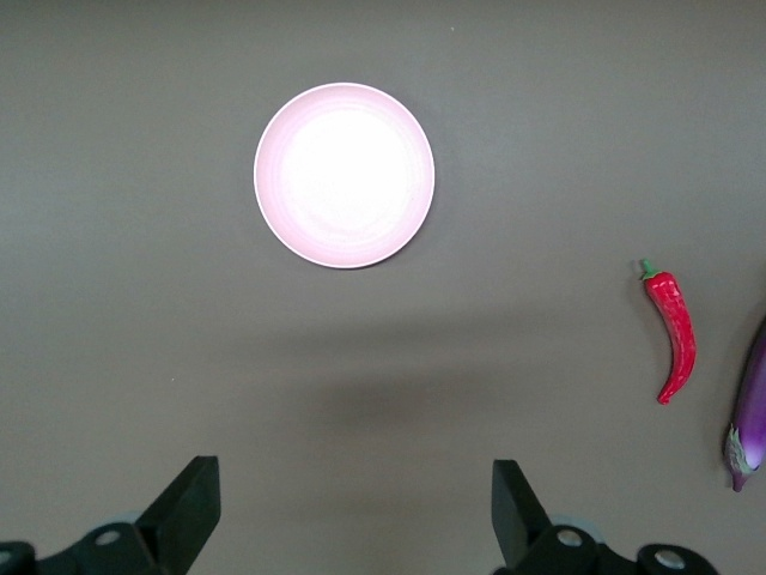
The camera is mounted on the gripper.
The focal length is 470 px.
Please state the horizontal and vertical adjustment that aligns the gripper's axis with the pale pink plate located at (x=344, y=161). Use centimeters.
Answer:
3.8cm to the left, 17.7cm up
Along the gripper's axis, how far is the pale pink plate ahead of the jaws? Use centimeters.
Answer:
36.9cm
